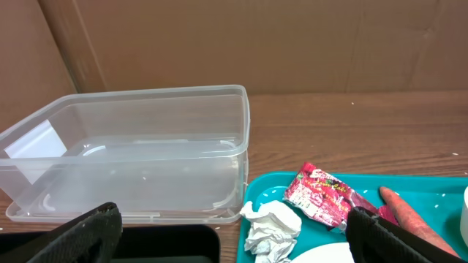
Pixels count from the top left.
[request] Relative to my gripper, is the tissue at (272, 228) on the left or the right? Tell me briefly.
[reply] Right for the tissue at (272, 228).
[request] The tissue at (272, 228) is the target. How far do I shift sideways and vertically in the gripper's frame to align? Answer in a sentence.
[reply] It's 1.5 inches right and 4.7 inches down.
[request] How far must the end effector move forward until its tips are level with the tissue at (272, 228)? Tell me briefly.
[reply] About 4.0 inches along the axis.
